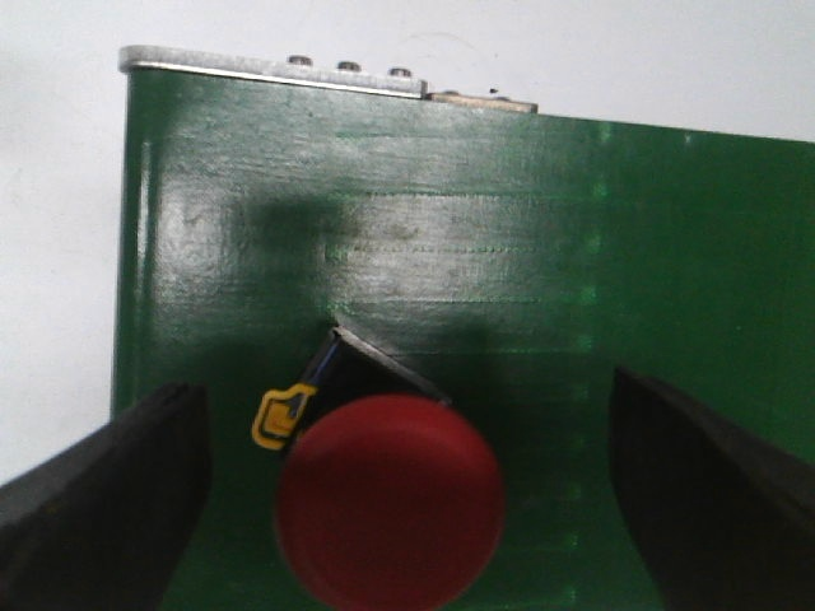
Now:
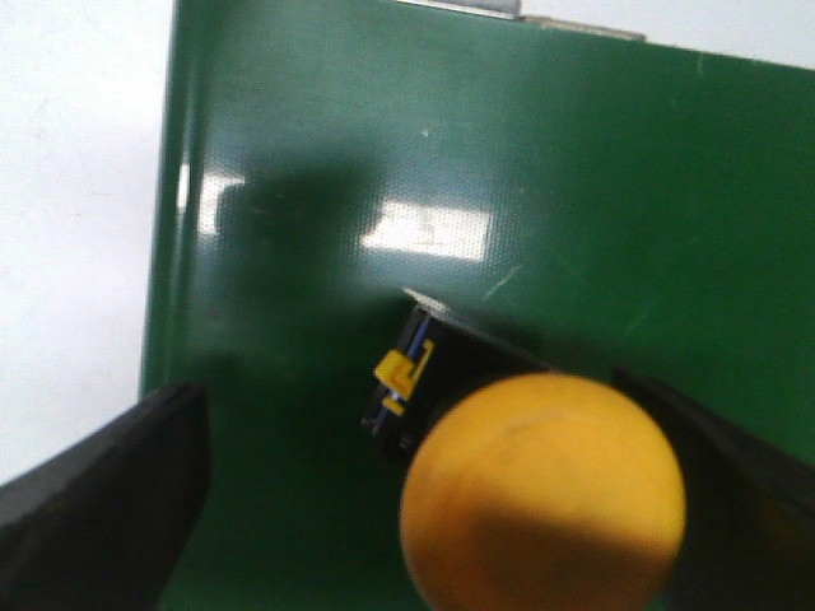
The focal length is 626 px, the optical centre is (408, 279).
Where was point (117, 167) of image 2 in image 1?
[88, 226]
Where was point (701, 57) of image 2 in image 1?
[615, 124]
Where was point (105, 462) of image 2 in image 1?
on the gripper
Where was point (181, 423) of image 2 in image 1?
on the gripper
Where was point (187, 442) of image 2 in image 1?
on the gripper
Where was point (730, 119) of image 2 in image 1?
[643, 178]
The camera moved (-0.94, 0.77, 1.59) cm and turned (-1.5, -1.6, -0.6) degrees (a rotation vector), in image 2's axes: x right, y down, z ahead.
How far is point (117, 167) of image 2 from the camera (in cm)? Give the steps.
Match in image 1: (88, 226)
Lens distortion: small
With the camera's turn undone = (88, 226) rotated by (1.5, 1.6, 0.6) degrees = (110, 207)
Shift in y = 207 − 167 = 40 px
Pixels from centre = 207 − 279 = -72 px
Depth = (focal length × move down − pixels from centre × move ahead) ÷ shift = (626 × 0.77 − (-72) × 1.59) ÷ 40 = (482.02 − (-114.48)) ÷ 40 = 596.5 ÷ 40 = 14.9 cm
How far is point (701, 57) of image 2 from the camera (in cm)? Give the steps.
Match in image 1: (615, 124)
Lens distortion: small
With the camera's turn undone = (615, 124) rotated by (1.5, 1.6, 0.6) degrees = (638, 107)
Shift in x = 638 − 701 = -63 px
Pixels from centre = 638 − 408 = 230 px
Depth = (focal length × move right − pixels from centre × move ahead) ÷ shift = (626 × (-0.94) − 230 × 1.59) ÷ (-63) = (-588.44 − 365.7) ÷ (-63) = -954.14 ÷ (-63) = 15.1 cm
